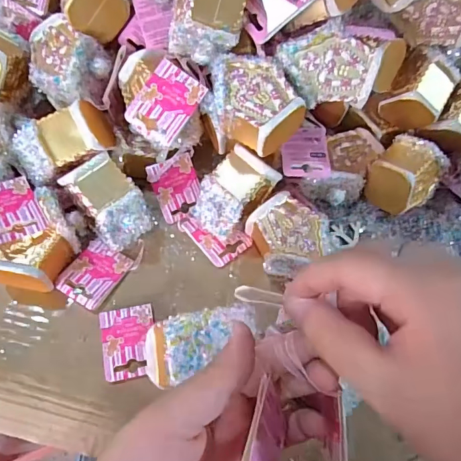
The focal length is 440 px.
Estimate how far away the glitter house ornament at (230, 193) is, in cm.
42.0
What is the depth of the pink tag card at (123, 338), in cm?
38.1
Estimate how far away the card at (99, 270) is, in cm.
40.5
